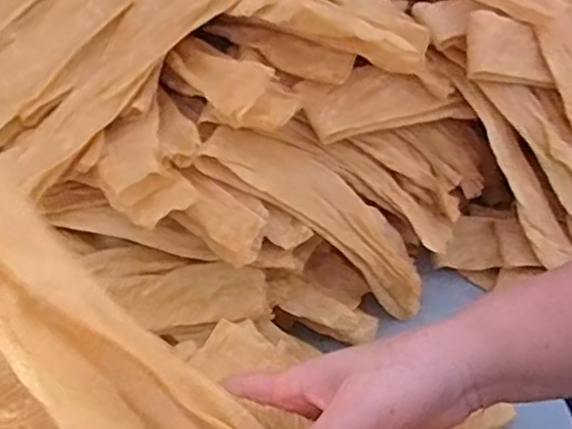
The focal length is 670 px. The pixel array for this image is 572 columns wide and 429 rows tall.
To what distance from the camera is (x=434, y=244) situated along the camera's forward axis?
2.913ft

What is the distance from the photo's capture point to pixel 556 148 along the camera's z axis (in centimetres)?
91.0

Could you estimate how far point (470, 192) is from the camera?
0.949m

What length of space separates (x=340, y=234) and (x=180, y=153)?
21.5 cm

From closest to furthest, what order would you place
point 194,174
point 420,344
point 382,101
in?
point 420,344 < point 194,174 < point 382,101

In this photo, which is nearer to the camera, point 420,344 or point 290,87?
point 420,344

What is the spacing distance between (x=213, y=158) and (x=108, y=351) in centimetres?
47.9

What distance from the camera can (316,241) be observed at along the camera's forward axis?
84.7 centimetres

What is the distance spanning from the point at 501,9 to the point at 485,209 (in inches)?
10.63

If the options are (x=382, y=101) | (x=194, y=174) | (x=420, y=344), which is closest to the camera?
(x=420, y=344)

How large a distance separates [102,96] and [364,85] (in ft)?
1.036

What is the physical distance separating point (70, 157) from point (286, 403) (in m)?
0.542

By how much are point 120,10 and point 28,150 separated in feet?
0.705

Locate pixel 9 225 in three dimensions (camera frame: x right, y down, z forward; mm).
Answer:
(-142, 7, 348)

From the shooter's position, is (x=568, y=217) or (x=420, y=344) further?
(x=568, y=217)

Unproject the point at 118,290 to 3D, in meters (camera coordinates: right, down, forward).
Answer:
(-0.196, 0.091, 0.784)

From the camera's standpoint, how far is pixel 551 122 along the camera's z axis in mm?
906

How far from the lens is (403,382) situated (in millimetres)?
301

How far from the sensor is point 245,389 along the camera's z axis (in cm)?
34.2

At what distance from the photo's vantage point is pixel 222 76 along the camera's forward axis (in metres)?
0.782

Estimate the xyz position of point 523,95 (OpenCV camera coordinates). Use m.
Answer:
(0.302, -0.148, 0.890)

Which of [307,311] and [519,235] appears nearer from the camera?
[307,311]

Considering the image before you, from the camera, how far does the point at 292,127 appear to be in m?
0.851
